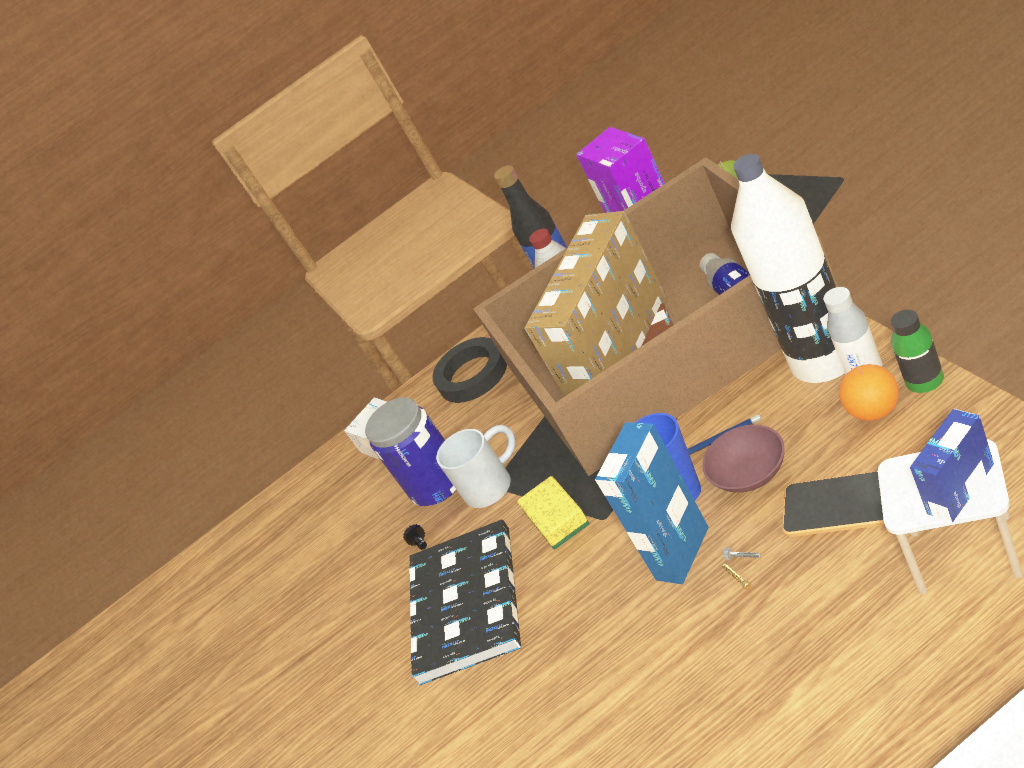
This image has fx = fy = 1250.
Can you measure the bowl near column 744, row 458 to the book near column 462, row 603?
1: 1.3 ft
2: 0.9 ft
1: 1.3 ft
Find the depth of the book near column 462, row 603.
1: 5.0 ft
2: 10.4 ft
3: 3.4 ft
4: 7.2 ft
1: 5.0 ft
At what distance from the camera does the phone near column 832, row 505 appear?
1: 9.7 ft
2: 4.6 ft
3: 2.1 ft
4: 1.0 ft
2: 4.6 ft
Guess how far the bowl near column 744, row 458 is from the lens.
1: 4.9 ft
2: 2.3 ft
1: 4.9 ft
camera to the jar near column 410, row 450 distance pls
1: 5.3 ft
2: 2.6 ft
1: 5.3 ft
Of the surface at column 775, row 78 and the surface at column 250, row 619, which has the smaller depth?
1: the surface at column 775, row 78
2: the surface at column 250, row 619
2: the surface at column 250, row 619
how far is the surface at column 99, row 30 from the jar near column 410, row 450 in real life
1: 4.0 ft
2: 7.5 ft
2: 7.5 ft
